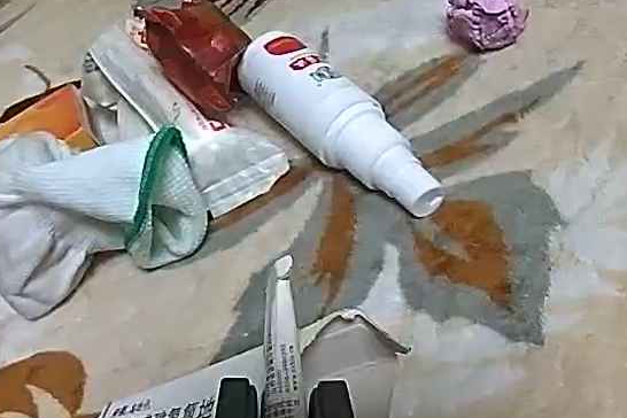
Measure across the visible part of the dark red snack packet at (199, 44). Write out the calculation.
Real size ≈ 3.4 cm
Opposite edges: (168, 78), (226, 16)
Apparent size = √((226 − 168)² + (78 − 16)²) = 85 px
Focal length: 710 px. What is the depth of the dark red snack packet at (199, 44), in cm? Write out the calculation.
Depth = focal length × real size ÷ apparent size = 710 × 3.4 ÷ 85 = 28.4 cm
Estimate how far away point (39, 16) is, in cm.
44.2
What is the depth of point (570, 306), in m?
0.19
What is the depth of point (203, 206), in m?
0.26
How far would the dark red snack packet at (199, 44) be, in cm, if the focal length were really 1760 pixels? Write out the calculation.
Depth = focal length × real size ÷ apparent size = 1760 × 3.4 ÷ 85 = 70.4 cm
